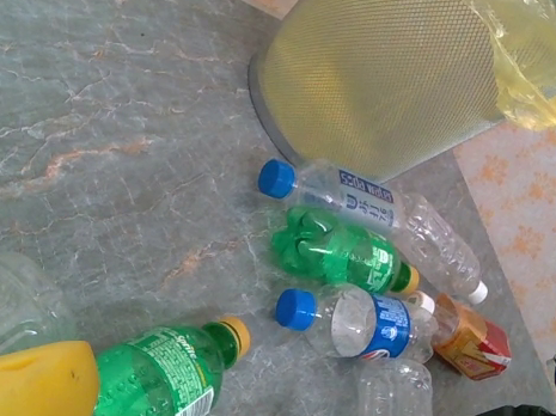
If the image is split into two equal columns numbered 0 and 1 from the left, which holds the red label at (466,338), column 0 or column 1?
=> column 1
Turning the camera which way, left or right, would fail to move the blue label at (390,325) toward the centre of the frame?
=> left
Turned upside down by a half turn, would the image show the red label at (466,338) in its left half?
=> yes
To focus on the red label at (466,338) instead of the yellow cap at (237,335), should a photographer set the lens farther or nearer?
=> farther
If a divider is placed between the blue label at (390,325) and the yellow cap at (237,335), on which side of it in the image does the yellow cap at (237,335) end up, right or left?
=> left
